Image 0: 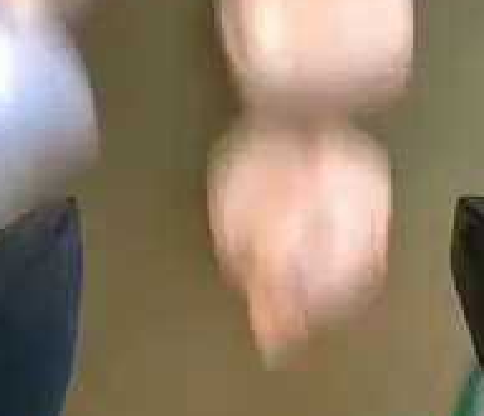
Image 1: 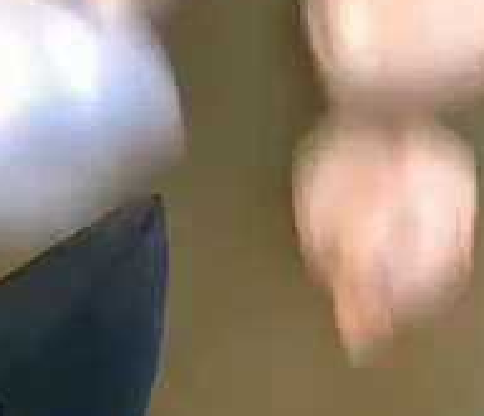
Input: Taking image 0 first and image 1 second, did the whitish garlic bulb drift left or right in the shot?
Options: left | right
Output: right
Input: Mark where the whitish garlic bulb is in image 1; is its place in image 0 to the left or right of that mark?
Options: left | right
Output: left
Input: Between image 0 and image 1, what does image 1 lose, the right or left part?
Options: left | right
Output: right
